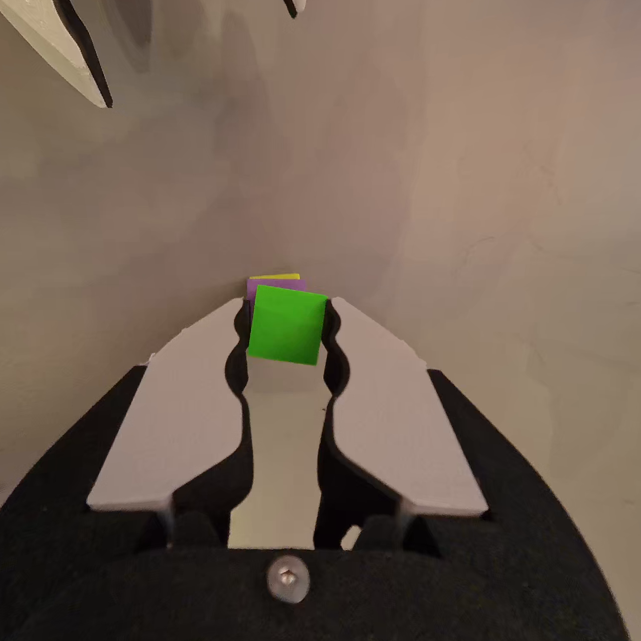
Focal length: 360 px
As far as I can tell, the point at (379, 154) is twenty-one centimetres from the camera.
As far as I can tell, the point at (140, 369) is nine centimetres from the camera.
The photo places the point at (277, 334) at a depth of twelve centimetres.
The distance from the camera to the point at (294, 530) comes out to twenty-three centimetres.
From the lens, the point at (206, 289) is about twenty centimetres away.
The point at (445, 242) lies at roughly twenty-two centimetres from the camera.
